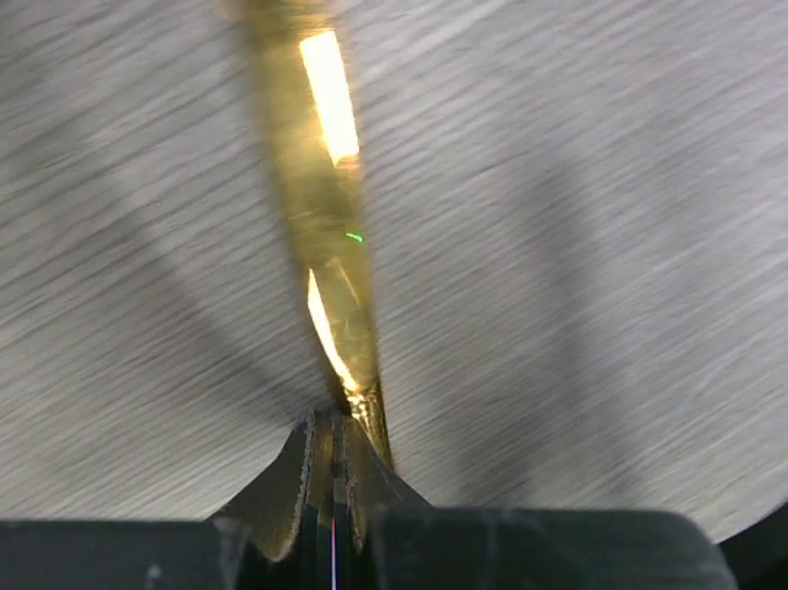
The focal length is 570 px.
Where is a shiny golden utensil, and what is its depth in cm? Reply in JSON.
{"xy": [310, 134], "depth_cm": 12.1}
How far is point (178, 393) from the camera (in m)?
0.139
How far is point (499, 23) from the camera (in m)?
0.123
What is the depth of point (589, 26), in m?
0.129
